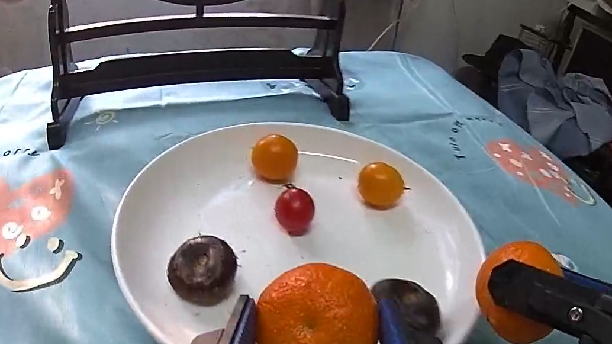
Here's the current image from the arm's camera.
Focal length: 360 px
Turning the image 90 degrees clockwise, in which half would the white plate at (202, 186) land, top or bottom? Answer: Top
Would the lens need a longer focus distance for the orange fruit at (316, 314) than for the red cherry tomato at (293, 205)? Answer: No
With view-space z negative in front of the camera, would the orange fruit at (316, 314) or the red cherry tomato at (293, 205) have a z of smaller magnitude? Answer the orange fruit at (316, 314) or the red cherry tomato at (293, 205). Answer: The orange fruit
